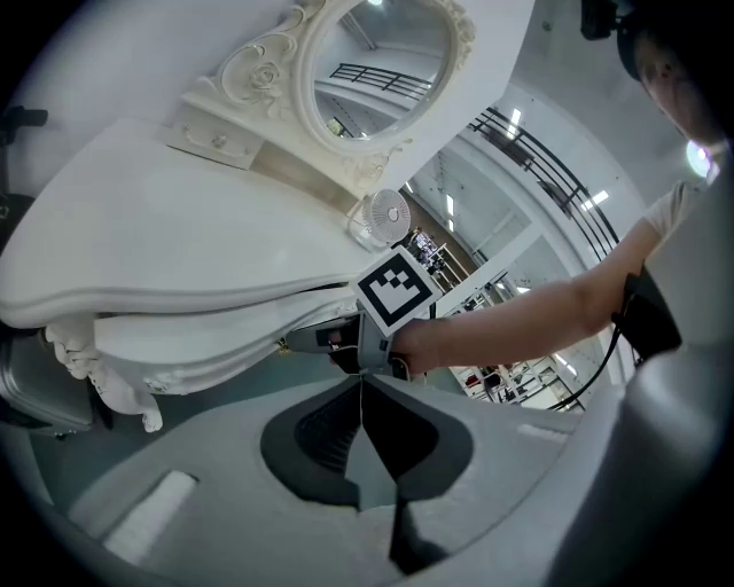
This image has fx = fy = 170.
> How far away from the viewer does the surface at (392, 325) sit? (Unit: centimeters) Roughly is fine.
Approx. 15 centimeters
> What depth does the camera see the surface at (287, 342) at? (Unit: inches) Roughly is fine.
Approx. 8 inches
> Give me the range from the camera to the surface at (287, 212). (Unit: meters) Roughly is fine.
Approx. 0.30 meters
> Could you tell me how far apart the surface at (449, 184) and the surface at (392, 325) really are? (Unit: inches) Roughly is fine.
Approx. 178 inches
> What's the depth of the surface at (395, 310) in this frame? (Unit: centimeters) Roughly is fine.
Approx. 15 centimeters
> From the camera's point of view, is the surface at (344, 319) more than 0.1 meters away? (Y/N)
Y
